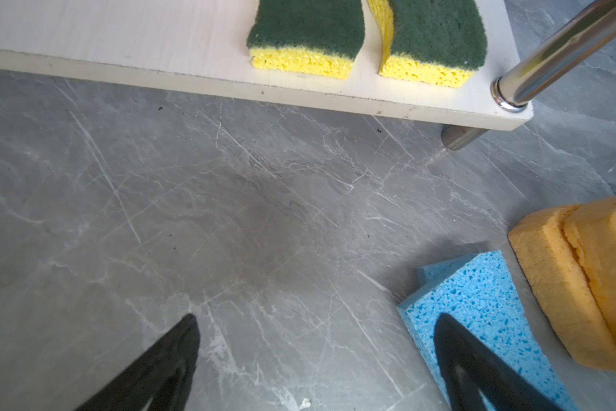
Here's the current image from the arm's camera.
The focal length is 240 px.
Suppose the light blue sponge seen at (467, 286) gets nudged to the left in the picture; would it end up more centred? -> yes
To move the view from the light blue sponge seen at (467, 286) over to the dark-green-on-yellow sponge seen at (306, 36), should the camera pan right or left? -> left
